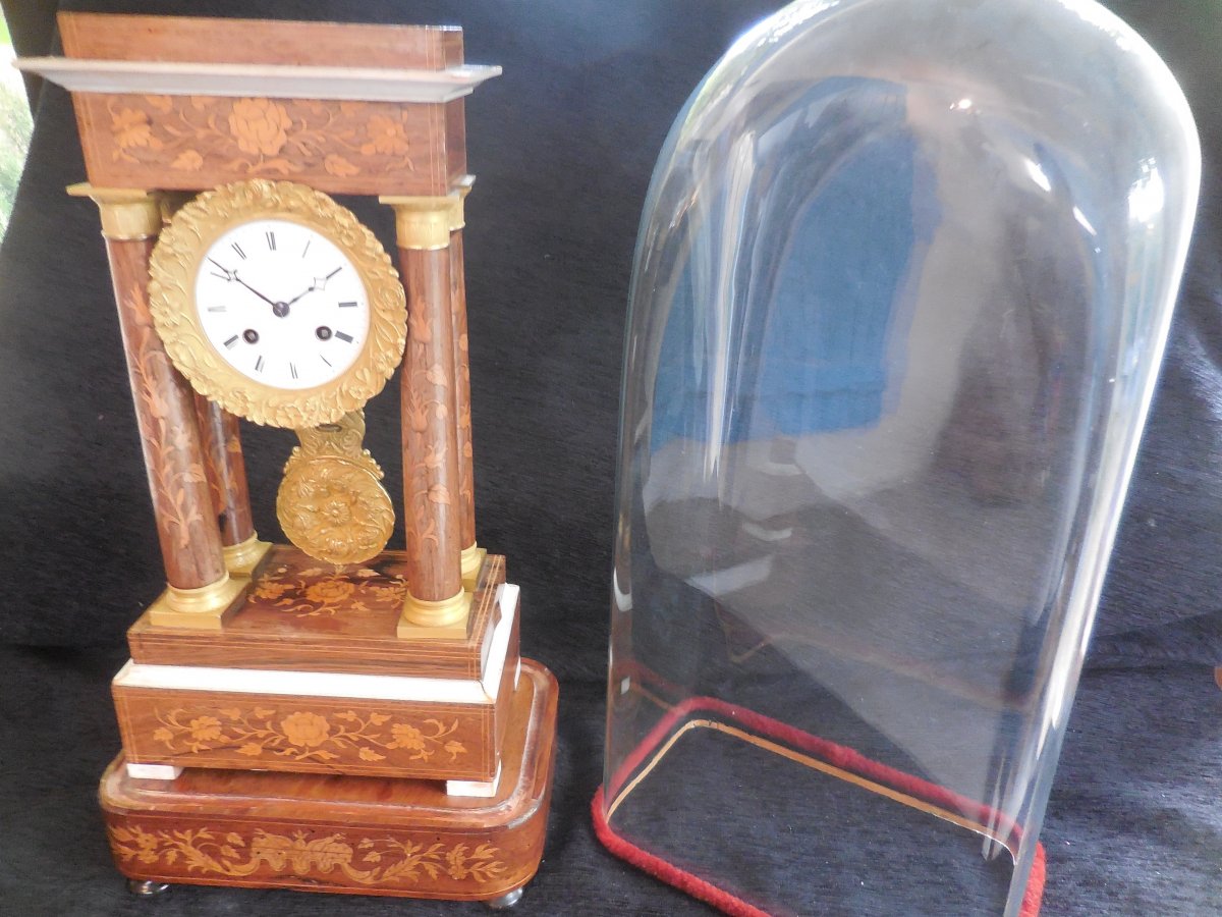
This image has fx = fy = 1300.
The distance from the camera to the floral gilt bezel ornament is 0.686 m.
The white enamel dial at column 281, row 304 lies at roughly 0.674 m from the camera.
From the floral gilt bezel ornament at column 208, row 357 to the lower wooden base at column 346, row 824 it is 0.271 m.
